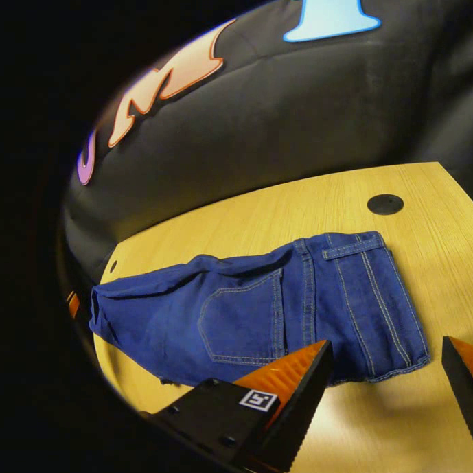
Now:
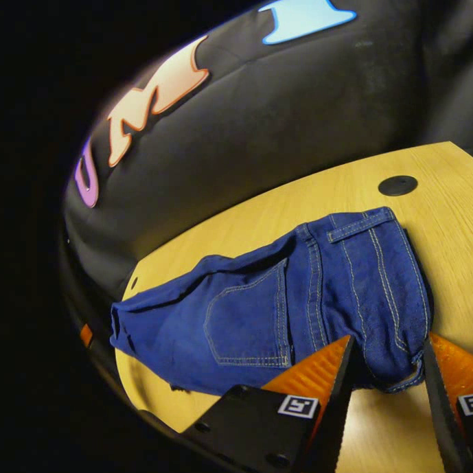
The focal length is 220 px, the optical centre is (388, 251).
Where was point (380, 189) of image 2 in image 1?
[369, 205]
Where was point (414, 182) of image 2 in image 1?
[401, 202]
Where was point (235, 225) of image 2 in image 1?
[225, 222]
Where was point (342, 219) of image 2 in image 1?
[337, 240]
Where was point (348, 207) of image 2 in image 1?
[339, 221]
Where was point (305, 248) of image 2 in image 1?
[300, 261]
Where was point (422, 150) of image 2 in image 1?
[411, 169]
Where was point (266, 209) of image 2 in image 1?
[256, 209]
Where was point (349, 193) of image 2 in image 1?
[339, 206]
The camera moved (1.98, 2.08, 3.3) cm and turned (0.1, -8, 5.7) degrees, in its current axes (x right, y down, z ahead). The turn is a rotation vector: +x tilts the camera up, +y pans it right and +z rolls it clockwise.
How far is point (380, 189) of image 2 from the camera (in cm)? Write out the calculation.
Same point in image 1: (369, 205)
Lens distortion: too large to triangulate
Depth ≈ 29.0 cm
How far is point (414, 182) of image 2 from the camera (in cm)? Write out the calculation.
Same point in image 1: (401, 202)
Lens distortion: too large to triangulate
Depth ≈ 28.5 cm
